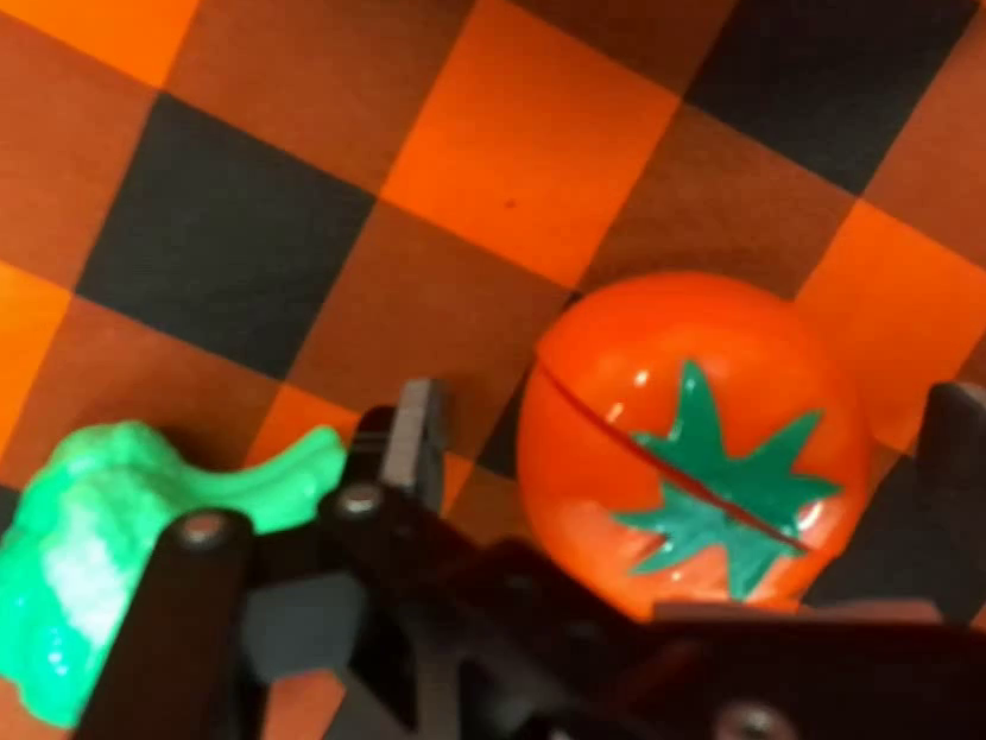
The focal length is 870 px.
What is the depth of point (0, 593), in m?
0.147
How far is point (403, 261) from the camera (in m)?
0.167
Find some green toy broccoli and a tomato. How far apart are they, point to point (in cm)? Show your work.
Green toy broccoli: at (114, 486), depth ≈ 14.7 cm
Tomato: at (695, 441), depth ≈ 14.4 cm
Offset across the image ≈ 9.7 cm
Depth offset = 14.7 - 14.4 = 0.3 cm
Total distance = sqrt(offset across the image^2 + depth offset^2) = sqrt(9.7^2 + 0.3^2) = 9.7 cm
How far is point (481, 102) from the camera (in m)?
0.161
